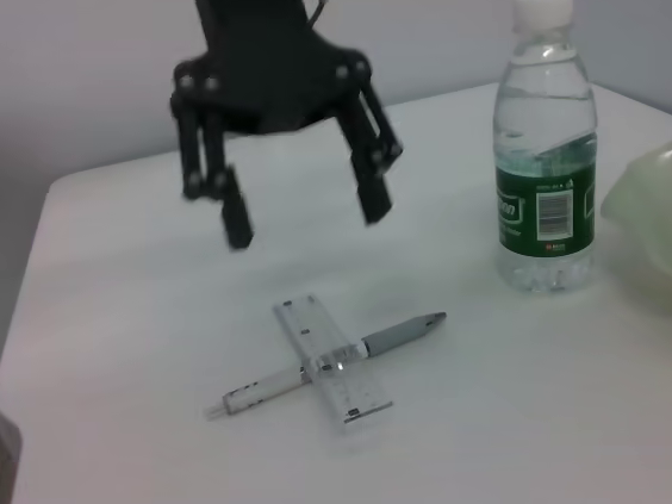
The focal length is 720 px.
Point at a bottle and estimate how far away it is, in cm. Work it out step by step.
Position in the image: (543, 124)
Endpoints: (493, 139), (596, 139)
Size in the image = 596 - 493 = 103 px
True size ≈ 5.8 cm
Depth = focal length * true size / size in the image = 720 * 5.8 / 103 = 40.5 cm
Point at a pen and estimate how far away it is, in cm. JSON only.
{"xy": [244, 398], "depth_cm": 38.5}
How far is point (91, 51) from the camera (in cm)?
73.4
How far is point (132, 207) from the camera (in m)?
0.66
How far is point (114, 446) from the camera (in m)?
0.38
